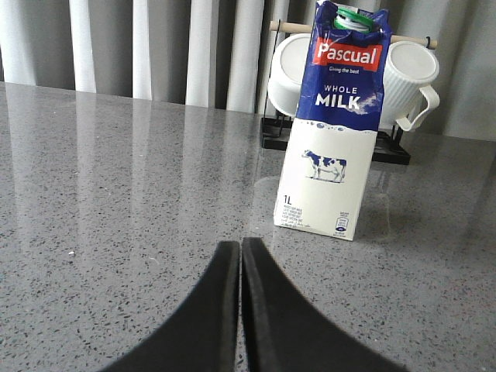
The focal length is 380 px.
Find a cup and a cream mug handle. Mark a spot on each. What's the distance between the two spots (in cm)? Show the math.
Cup: at (412, 67), depth ≈ 50.0 cm
Cream mug handle: at (428, 91), depth ≈ 49.4 cm
Offset in the image plane ≈ 3.6 cm
Depth offset = 50.0 - 49.4 = 0.6 cm
Distance = √(offset in the image plane² + depth offset²) = √(3.6² + 0.6²) = 3.6 cm
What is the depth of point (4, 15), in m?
0.685
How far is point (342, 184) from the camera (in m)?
0.325
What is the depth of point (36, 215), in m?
0.335
